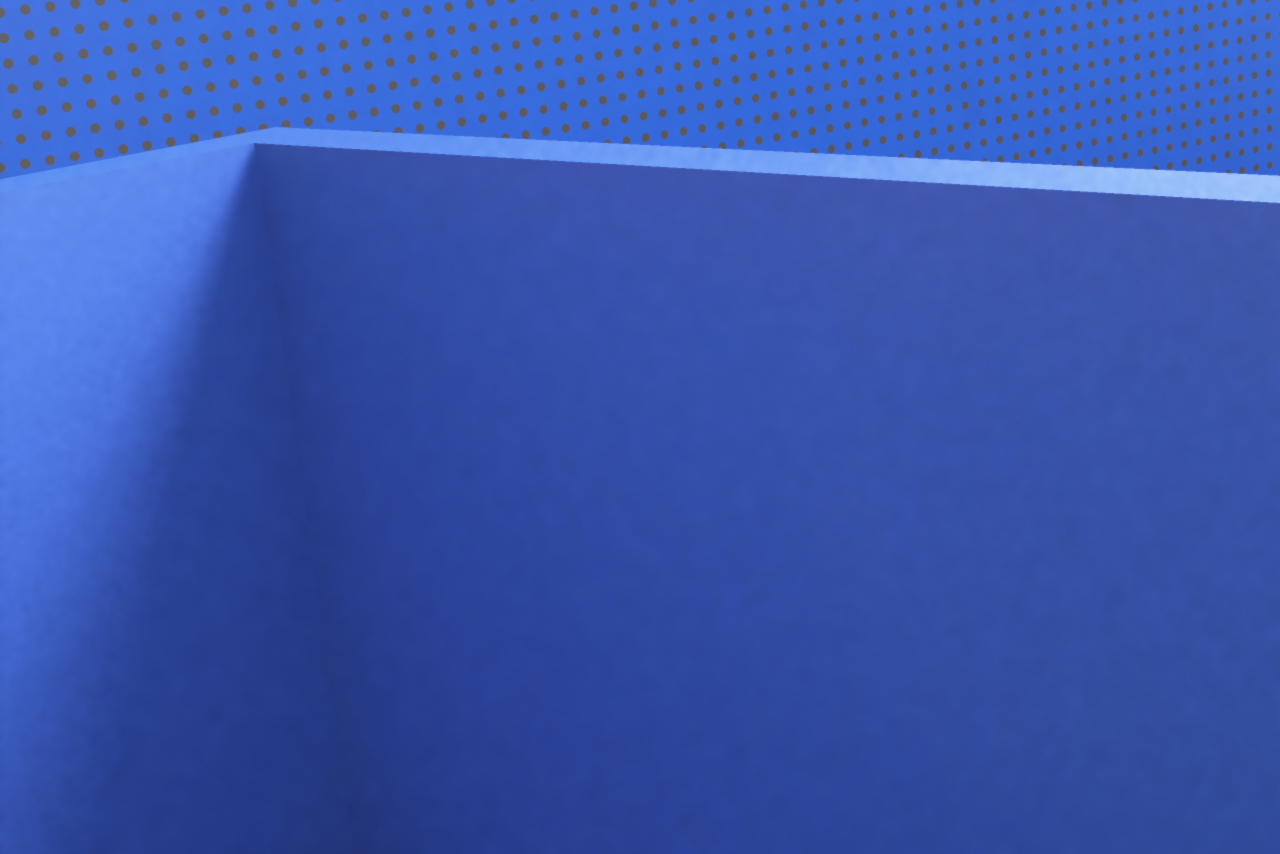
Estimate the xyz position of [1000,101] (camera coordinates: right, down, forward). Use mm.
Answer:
(717, -648, 4270)

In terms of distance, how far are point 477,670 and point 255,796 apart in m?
0.043

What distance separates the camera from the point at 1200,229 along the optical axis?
184mm

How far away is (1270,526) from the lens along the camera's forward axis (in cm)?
18.7

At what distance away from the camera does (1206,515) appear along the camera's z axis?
0.191m

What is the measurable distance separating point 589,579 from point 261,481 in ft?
0.192

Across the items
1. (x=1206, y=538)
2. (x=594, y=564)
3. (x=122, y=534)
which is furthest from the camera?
(x=122, y=534)

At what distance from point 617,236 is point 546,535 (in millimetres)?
42

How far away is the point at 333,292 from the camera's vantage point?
0.917ft

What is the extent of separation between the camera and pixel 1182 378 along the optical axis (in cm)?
18.9

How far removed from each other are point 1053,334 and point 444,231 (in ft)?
0.290

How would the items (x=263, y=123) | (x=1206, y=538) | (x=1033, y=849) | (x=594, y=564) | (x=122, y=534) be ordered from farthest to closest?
(x=263, y=123) > (x=122, y=534) > (x=594, y=564) > (x=1033, y=849) > (x=1206, y=538)

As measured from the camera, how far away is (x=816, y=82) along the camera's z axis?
4062 mm

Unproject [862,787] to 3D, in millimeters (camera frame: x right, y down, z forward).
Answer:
(24, 39, 231)

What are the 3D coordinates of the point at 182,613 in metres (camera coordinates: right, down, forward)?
(-0.061, 0.025, 0.286)

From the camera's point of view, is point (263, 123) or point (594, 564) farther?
point (263, 123)

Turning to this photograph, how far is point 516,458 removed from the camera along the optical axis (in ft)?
0.855

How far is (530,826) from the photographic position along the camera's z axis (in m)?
0.278

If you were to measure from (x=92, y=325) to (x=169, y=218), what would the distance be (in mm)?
17

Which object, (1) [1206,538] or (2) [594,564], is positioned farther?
(2) [594,564]

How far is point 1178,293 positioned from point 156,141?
11.304 feet

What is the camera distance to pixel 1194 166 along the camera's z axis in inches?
178.59
